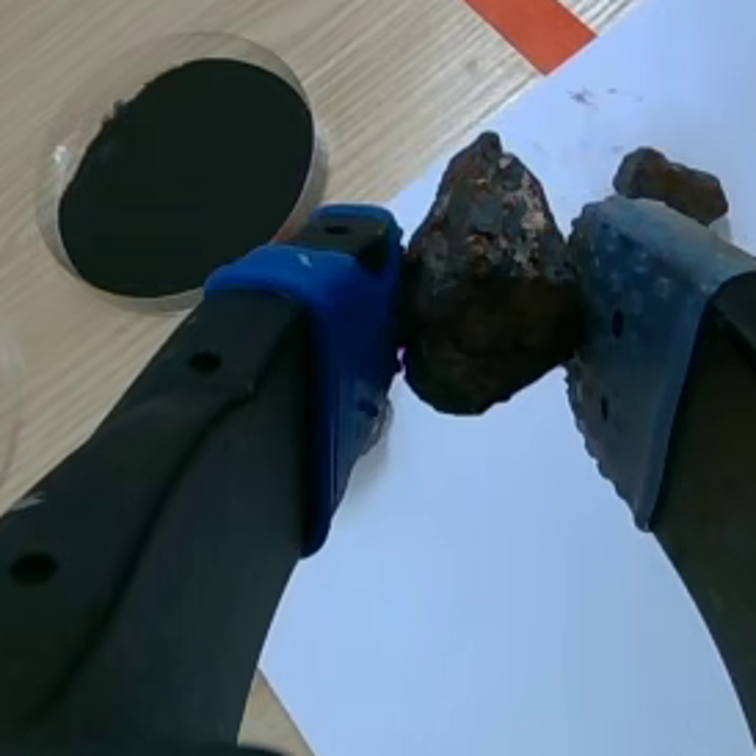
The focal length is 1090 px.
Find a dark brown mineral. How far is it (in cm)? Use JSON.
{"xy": [492, 296], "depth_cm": 11.6}
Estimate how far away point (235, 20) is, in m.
0.347
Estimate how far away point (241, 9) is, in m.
0.349
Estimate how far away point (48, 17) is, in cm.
36.4
